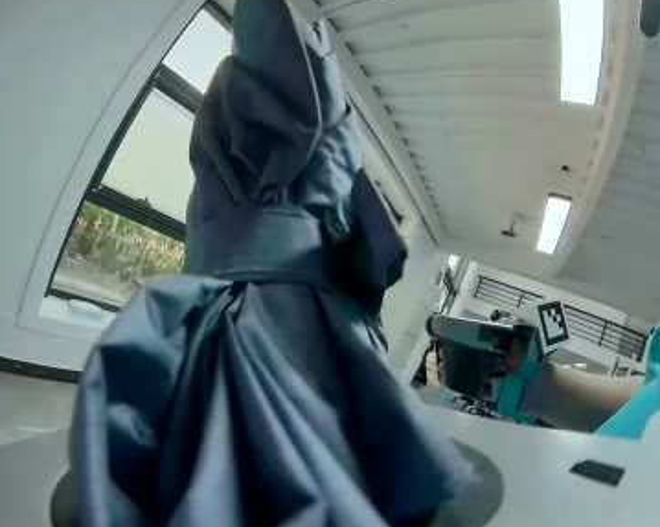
Q: Camera distance of the spot at (x=135, y=78)? A rough figure will do. Reply in plain English.
A: That's 977 millimetres.
Q: Tell me the distance from the viewpoint to the spot at (x=431, y=228). A rough figure will do. Reply in plain English.
A: 4149 millimetres, roughly.
Q: distance from camera to the spot at (x=221, y=52)? A rough figure will do. Reply in plain English.
A: Looks like 1556 millimetres.
Q: The spot at (x=521, y=386) — depth? A rough figure will do. Reply in plain English.
A: The depth is 300 millimetres.
Q: please estimate depth for the spot at (x=54, y=347)
A rough figure will do. Reply in plain English.
A: Somewhere near 971 millimetres.
Q: Measure the spot at (x=521, y=386) to the spot at (x=431, y=228), straight line. A rough figure will do. Reply in plain English.
A: Just about 4112 millimetres.
Q: Is the distance from the camera to the spot at (x=401, y=190) smaller than the distance from the camera to the spot at (x=61, y=191)?
A: no
